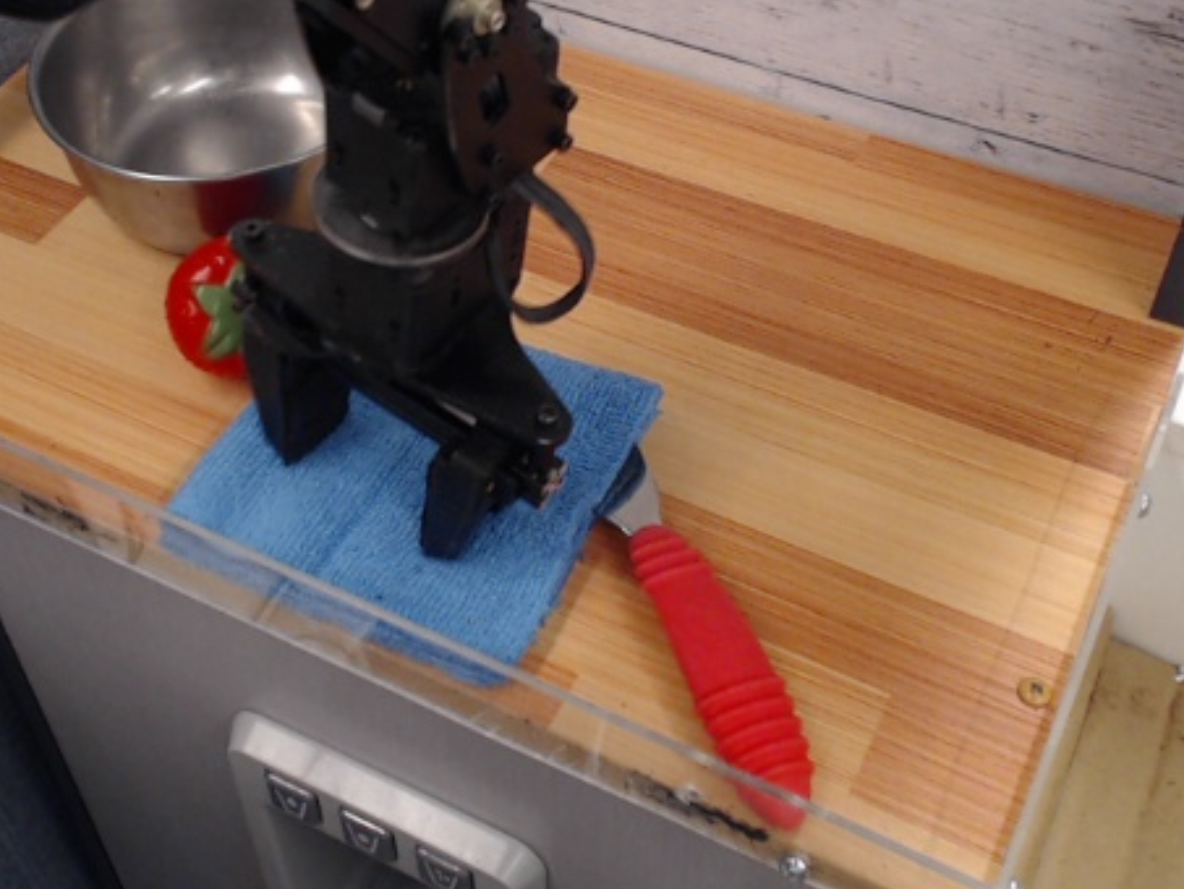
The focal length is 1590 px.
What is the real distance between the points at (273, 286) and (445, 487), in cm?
6.6
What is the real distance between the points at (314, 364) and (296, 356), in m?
0.02
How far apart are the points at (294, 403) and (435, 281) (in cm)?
8.2
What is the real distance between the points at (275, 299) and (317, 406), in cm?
4.3
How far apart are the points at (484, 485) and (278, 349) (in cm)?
6.5
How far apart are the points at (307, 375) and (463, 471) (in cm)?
6.5
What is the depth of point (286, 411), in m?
0.42
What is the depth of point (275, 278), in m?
0.39
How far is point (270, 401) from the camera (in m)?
0.42
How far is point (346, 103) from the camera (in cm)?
32.8
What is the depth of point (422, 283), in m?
0.35
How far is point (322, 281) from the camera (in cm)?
39.3
